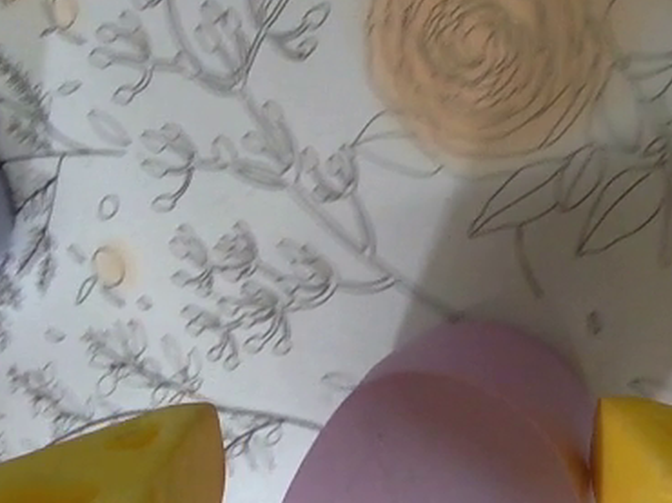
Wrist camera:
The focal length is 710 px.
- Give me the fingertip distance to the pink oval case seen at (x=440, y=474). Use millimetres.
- The fingertips are 7 millimetres from the pink oval case seen at (x=440, y=474).
